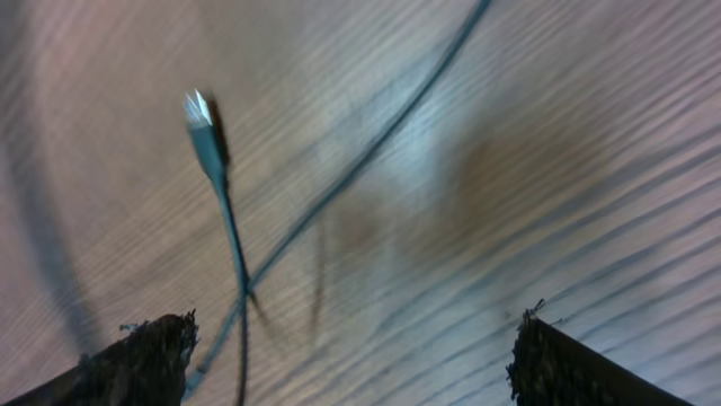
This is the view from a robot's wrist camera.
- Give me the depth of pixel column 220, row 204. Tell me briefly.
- I'd say 0.190 m.
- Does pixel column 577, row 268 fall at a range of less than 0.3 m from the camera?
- Yes
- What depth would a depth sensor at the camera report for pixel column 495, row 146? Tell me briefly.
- About 0.148 m from the camera.
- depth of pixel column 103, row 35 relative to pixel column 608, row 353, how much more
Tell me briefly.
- Depth difference is 0.047 m.
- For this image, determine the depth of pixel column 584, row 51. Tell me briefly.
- 0.135 m, roughly.
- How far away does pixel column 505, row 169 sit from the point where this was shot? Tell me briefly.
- About 0.149 m from the camera.
